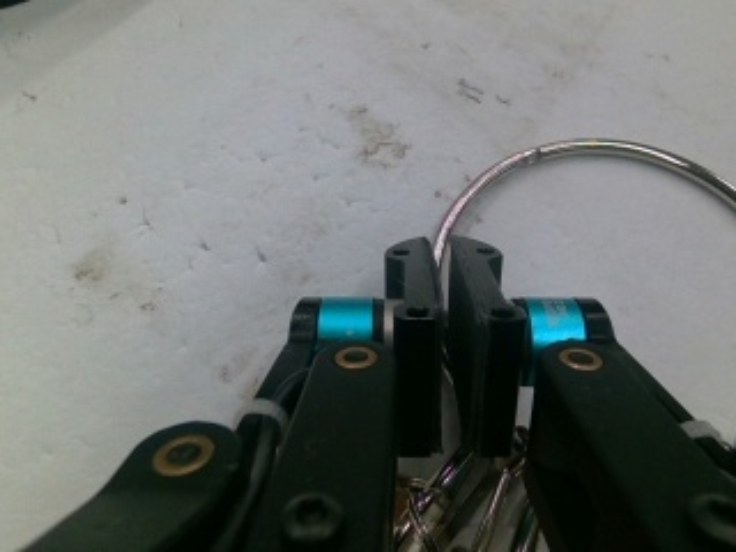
**How far is pixel <438, 141> to pixel <550, 54>? Give it in inches.**
About 1.9 inches apart.

**Along the viewing direction, how far away is pixel <438, 141>? Give it in inches.**
I'd say 5.2 inches.

**Distance of pixel <215, 348> from the lens? Give it in inches.**
It's 4.3 inches away.

**depth from camera for pixel <323, 240>
Give it in inches.**
Roughly 4.7 inches from the viewpoint.

**Which is farther from the spot the photo was taken from, pixel <58, 203> or pixel <410, 24>?**
It's pixel <410, 24>.

